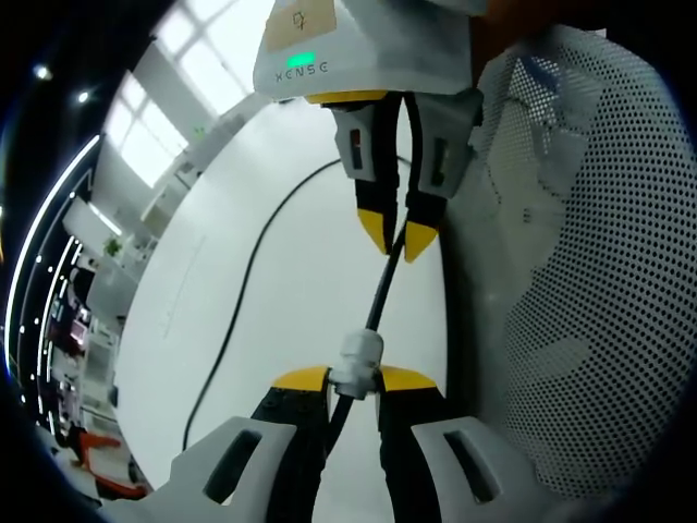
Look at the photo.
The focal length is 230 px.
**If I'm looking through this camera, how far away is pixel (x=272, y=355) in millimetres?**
260

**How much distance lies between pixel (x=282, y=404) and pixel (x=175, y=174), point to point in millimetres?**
3590

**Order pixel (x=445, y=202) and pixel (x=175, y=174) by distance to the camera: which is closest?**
pixel (x=445, y=202)

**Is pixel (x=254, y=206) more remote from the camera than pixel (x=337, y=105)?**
yes

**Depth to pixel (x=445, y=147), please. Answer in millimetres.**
95

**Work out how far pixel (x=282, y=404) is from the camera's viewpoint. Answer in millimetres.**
70

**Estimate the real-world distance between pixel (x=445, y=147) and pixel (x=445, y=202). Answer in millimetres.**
35

